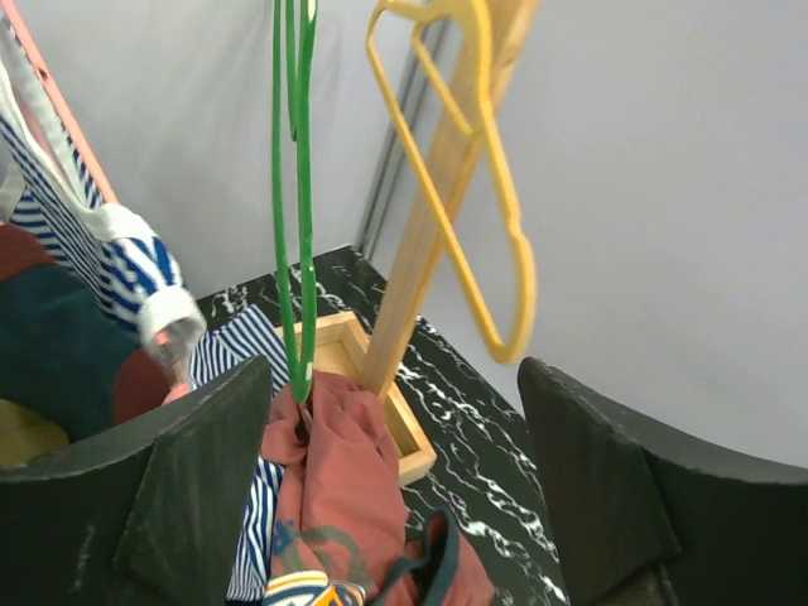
Input: How far do I need to slide sideways to line up with the wooden post?
Output: 3.8 cm right
Input: Is the gap between the fingertips and the fabric at pixel <341, 516> smaller than 80 cm?
Output: yes
Input: Estimate how much forward motion is left before the fingertips come level with the wooden post.
Output: 26.9 cm
